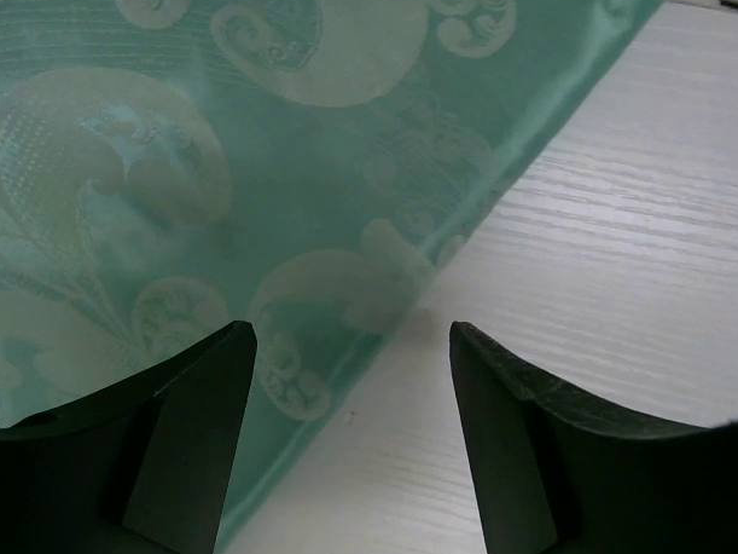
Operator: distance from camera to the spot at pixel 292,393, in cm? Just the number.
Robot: 16.8
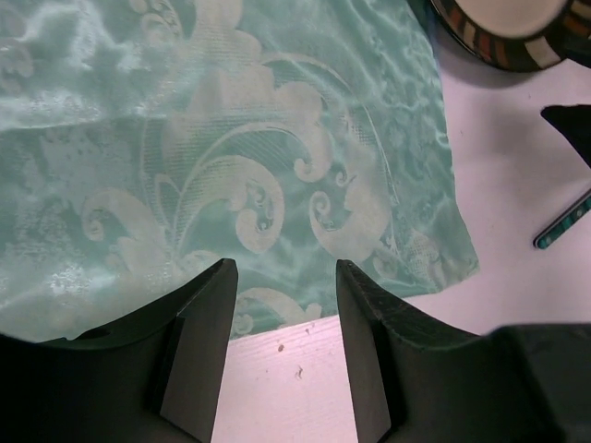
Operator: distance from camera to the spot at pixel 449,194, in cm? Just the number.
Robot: 31.8
